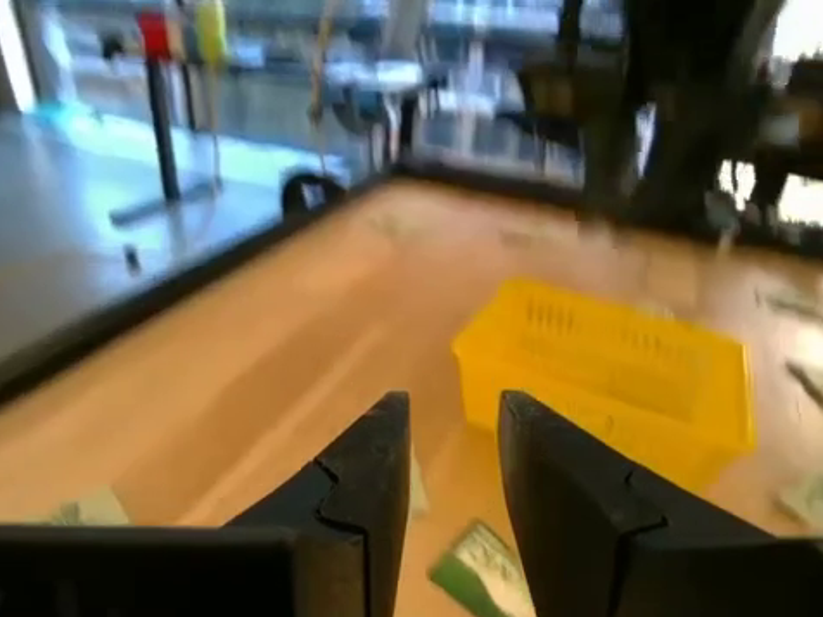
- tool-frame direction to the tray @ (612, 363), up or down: Down
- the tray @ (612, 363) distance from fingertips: 299 mm
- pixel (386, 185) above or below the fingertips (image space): Above
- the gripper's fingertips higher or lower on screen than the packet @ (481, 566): Higher
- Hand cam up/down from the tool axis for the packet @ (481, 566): Down
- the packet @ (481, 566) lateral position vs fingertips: Right: 32 mm
